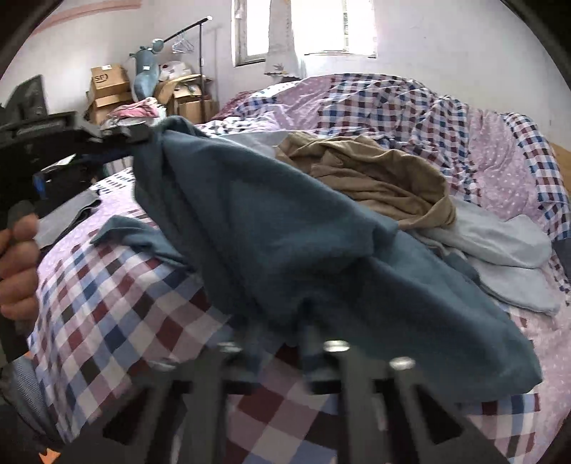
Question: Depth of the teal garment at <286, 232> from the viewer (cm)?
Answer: approx. 11.7 cm

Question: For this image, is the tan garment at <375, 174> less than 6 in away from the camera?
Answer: nope

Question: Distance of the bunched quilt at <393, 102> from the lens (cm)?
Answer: approx. 57.0 cm

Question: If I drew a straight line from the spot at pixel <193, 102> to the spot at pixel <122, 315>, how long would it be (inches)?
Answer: approx. 60.1 in

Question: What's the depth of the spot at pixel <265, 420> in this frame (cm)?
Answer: approx. 11.1 cm

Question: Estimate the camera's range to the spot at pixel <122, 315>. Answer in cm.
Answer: approx. 17.4 cm

